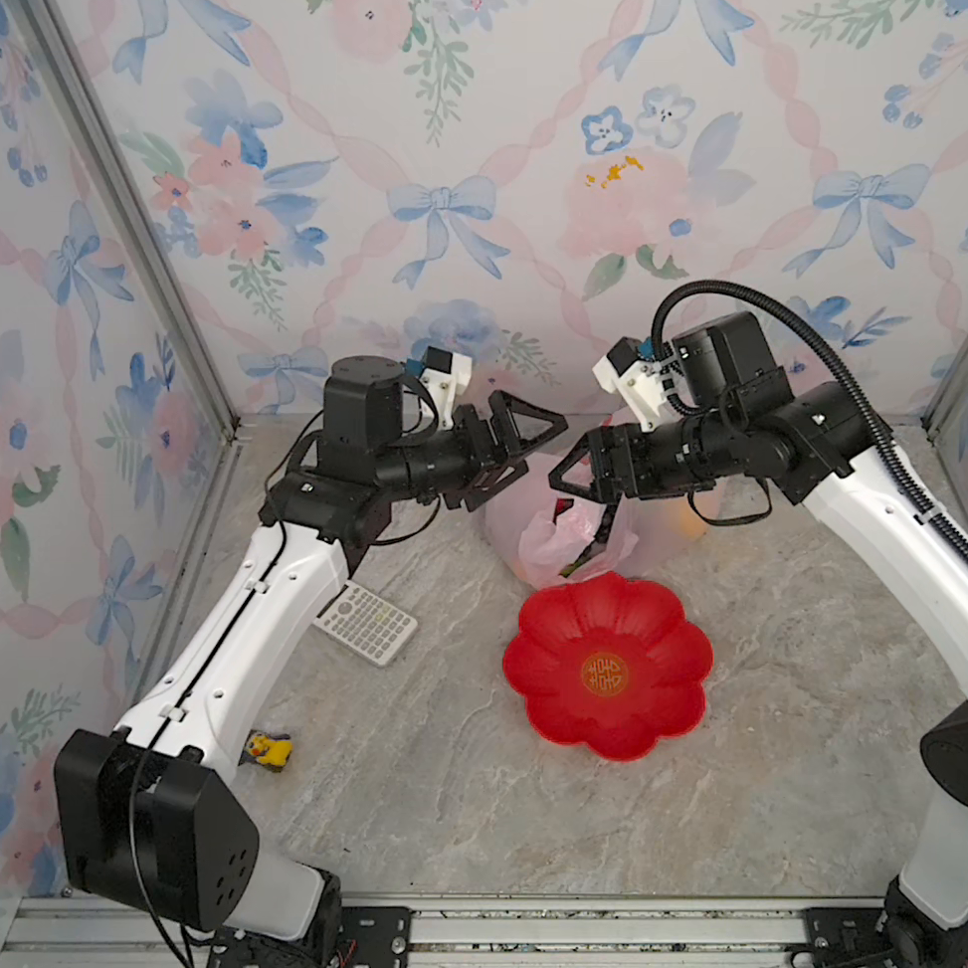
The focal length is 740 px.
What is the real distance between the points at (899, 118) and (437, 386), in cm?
68.5
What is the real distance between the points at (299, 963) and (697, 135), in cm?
101.5
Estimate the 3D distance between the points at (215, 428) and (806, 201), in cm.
98.3
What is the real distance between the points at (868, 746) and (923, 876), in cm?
27.5
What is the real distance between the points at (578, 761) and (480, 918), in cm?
19.6
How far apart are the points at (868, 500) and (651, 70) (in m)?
0.635
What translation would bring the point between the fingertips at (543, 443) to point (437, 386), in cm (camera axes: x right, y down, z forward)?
-10.2, -5.2, -2.8
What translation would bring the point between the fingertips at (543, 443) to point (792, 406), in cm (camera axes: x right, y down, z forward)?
17.8, -1.2, -20.5
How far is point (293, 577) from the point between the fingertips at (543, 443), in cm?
30.6
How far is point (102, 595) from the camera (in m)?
0.931
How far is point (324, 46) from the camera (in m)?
0.845
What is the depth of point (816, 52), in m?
0.860
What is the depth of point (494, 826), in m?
0.836
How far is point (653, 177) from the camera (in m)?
0.969
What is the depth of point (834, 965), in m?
0.744
